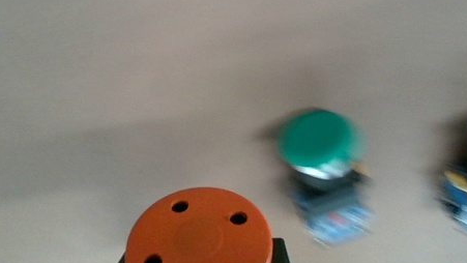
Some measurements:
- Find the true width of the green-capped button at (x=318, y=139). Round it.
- roughly 0.04 metres
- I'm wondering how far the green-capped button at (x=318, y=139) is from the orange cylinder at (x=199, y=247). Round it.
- roughly 0.10 metres
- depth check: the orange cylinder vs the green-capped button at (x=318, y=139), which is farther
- the green-capped button
